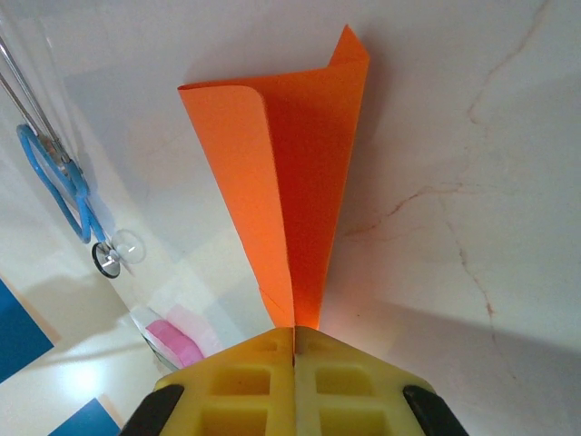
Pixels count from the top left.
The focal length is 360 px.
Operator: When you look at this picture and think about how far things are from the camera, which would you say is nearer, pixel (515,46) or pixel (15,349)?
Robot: pixel (515,46)
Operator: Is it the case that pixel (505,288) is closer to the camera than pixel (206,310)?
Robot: Yes.
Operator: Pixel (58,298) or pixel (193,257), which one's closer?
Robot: pixel (193,257)
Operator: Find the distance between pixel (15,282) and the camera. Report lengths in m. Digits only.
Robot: 0.594
